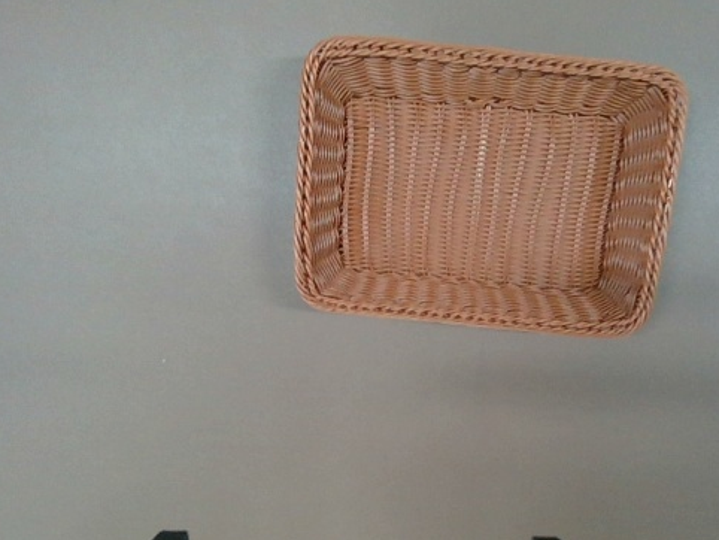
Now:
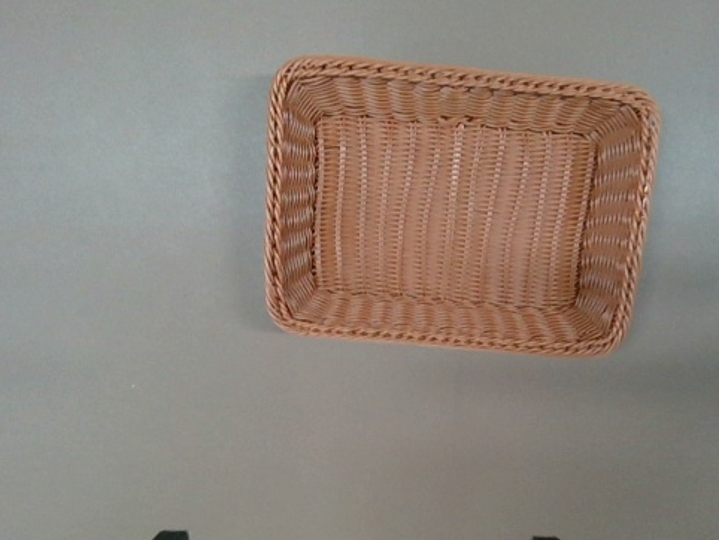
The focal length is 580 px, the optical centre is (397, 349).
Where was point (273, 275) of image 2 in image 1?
[302, 251]
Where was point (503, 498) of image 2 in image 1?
[523, 478]
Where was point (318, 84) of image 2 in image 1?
[349, 64]
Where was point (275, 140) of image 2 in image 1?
[306, 119]
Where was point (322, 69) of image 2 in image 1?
[354, 49]
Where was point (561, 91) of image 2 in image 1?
[589, 72]
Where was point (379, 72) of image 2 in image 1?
[409, 52]
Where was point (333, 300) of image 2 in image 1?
[359, 278]
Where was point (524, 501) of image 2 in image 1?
[543, 482]
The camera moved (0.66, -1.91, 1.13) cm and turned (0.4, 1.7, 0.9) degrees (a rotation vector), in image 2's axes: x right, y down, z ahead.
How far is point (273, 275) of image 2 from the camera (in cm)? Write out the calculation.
In image 1: (302, 251)
Lens distortion: small
With the camera's turn undone = (302, 251) rotated by (-0.4, -1.7, -0.9) degrees = (283, 256)
Parallax in y = 256 - 275 = -19 px
Pixels from centre = 256 - 349 = -93 px
Depth = (focal length * move down - pixels from centre * move ahead) / parallax = (580 * (-1.91) - (-93) * 1.13) / (-19) = (-1107.8 - (-105.09)) / (-19) = -1002.71 / (-19) = 52.8 cm
